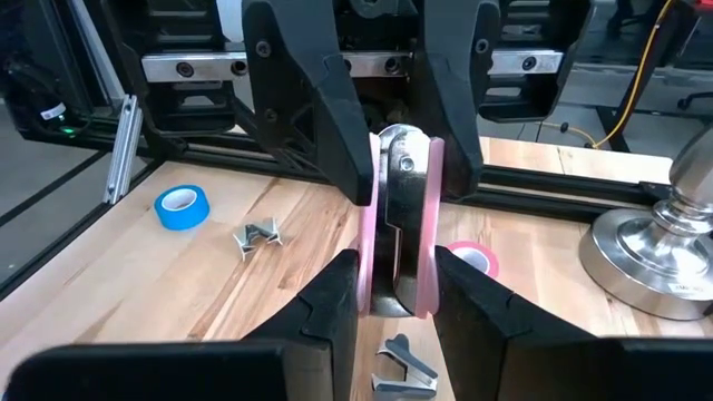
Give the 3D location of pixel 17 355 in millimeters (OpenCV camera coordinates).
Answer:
(-317, 143, 328)

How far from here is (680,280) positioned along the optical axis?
0.346 m

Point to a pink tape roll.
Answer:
(474,258)

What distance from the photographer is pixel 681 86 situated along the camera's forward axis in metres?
2.649

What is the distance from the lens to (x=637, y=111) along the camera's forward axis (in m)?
2.591

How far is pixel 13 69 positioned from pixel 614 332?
2.832 ft

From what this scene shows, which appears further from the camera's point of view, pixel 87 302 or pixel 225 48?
pixel 87 302

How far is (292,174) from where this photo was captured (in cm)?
53.4

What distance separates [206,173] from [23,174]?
2.060 meters

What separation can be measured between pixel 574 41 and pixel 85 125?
2.494ft

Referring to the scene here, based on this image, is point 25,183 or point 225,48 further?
point 25,183

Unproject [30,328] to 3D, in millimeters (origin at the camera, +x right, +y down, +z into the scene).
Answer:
(-326, 125, 350)

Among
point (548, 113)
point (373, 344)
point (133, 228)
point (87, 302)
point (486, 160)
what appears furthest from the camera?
point (486, 160)

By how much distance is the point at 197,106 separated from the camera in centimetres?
15.7

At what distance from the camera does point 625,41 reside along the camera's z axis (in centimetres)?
300.3

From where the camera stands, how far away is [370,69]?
0.475 feet

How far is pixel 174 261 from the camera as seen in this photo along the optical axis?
1.363 feet

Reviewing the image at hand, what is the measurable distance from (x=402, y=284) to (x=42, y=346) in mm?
405
